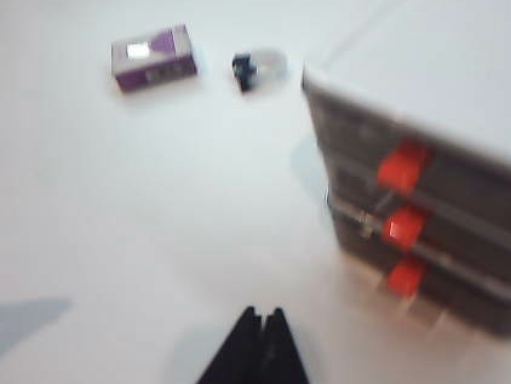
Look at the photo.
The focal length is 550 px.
> Need to know: does aligning with the drawer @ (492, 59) require a leftward move of the jaws?
1: Yes
2: No
2
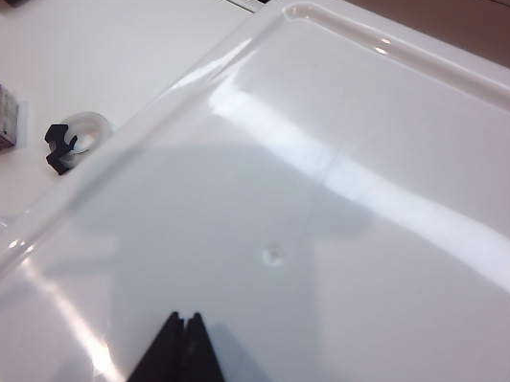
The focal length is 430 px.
> Need to know: does aligning with the drawer @ (318, 222) require a leftward move of the jaws?
1: No
2: Yes
1
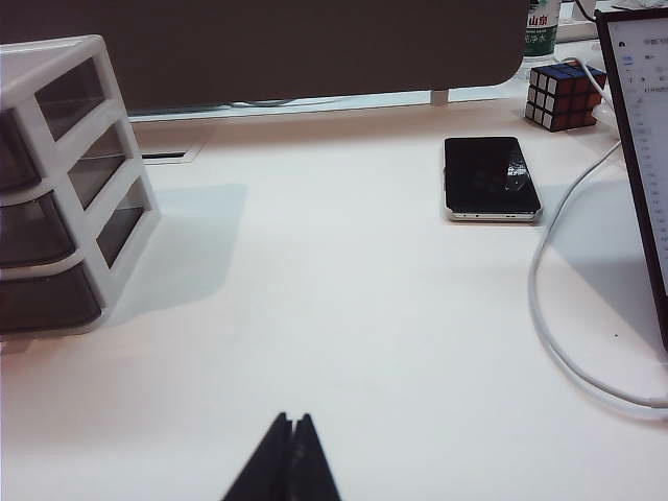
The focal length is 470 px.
> Need to know: does aligning with the phone require a leftward move of the jaws?
1: Yes
2: No
2
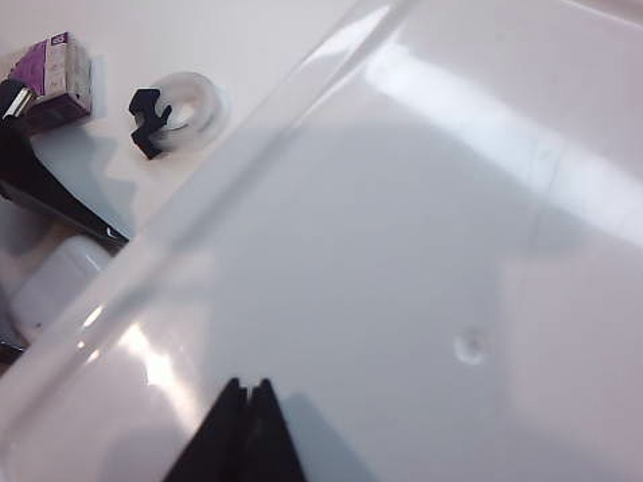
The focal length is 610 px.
> Need to know: does aligning with the case require a leftward move of the jaws?
1: Yes
2: No
1
